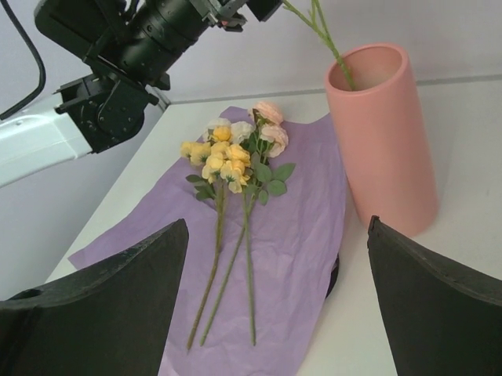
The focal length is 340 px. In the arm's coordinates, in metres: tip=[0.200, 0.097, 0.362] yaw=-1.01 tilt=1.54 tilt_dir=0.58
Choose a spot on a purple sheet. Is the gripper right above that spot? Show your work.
Purple sheet: at (299, 222)
Going straight down, the gripper lands at: (386, 362)
Gap right in the picture ≈ -0.106 m
Gap up in the picture ≈ 0.222 m
Picture right, in the arm's axes = (cos(yaw), sin(yaw)) = (cos(-1.01), sin(-1.01)) = (0.532, -0.847)
Picture up, in the arm's axes = (-sin(yaw), cos(yaw)) = (0.847, 0.532)
Move = gap right * picture right + gap up * picture up = -0.106 * (0.532, -0.847) + 0.222 * (0.847, 0.532) = (0.132, 0.208) m
Target = tip + move = (0.200, 0.097) + (0.132, 0.208) = (0.332, 0.305) m
Distance to move = sqrt(0.132^2 + 0.208^2) = 0.246 m
Lined up (within 0.02 m)? 0.246 >= 0.02, so no
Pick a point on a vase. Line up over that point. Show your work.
Vase: at (376, 111)
Going straight down, the gripper lands at: (386, 362)
Gap right in the picture ≈ 0.054 m, after correcting for the viewing angle (in raw pixels, the point is left of the landing spot)
Gap up in the picture ≈ 0.186 m
Picture right, in the arm's axes = (cos(yaw), sin(yaw)) = (cos(-1.01), sin(-1.01)) = (0.532, -0.847)
Picture up, in the arm's axes = (-sin(yaw), cos(yaw)) = (0.847, 0.532)
Move = gap right * picture right + gap up * picture up = 0.054 * (0.532, -0.847) + 0.186 * (0.847, 0.532) = (0.186, 0.053) m
Target = tip + move = (0.200, 0.097) + (0.186, 0.053) = (0.386, 0.150) m
Distance to move = sqrt(0.186^2 + 0.053^2) = 0.193 m
Already lined up (within 0.02 m)? 0.193 >= 0.02, so no
